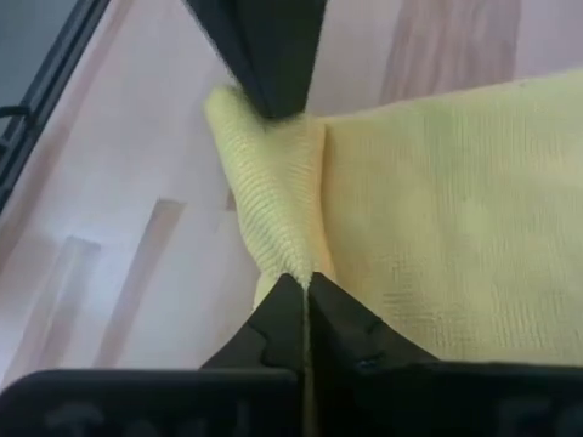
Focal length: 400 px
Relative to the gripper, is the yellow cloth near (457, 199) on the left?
No.
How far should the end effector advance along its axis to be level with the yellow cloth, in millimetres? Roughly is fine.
Roughly 30 millimetres.
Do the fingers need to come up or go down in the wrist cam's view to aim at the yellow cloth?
Needs to go up.
